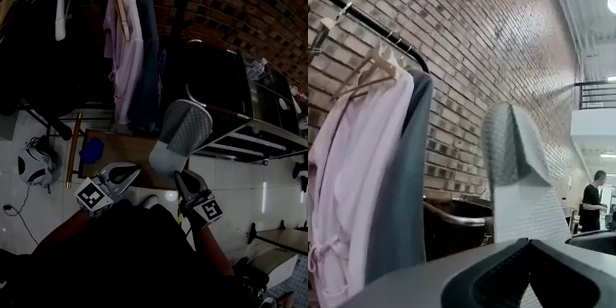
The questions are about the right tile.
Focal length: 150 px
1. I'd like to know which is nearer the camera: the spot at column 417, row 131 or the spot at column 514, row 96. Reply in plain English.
Going with the spot at column 417, row 131.
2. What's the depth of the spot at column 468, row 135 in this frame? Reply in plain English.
0.98m.
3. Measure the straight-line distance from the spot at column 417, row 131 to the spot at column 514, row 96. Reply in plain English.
1.22m or so.
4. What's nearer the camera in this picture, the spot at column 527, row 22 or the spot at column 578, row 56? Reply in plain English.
That would be the spot at column 527, row 22.
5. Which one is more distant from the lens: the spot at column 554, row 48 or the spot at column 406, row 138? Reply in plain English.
The spot at column 554, row 48 is the farther one.
